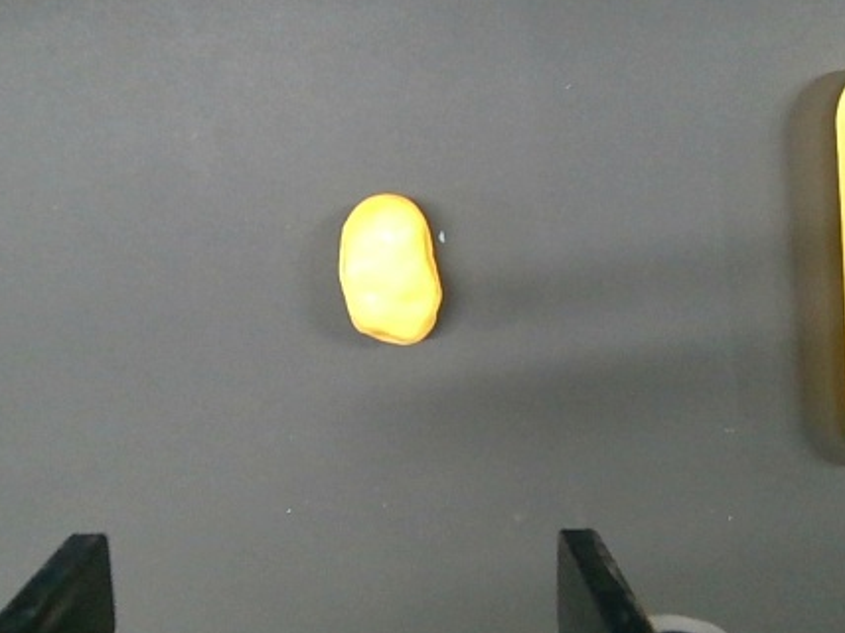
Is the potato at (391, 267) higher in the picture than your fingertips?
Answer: Yes.
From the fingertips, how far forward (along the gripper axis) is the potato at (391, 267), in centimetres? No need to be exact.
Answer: Looks like 29 cm.
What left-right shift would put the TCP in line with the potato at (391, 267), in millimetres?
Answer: Roughly 14 mm right.
